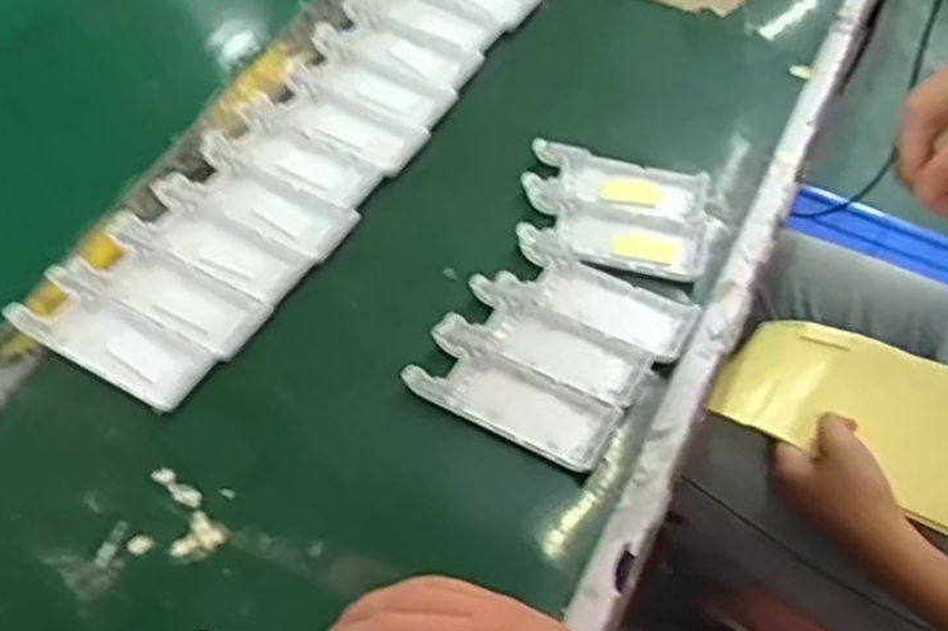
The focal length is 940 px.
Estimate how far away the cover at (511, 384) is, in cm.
47.3
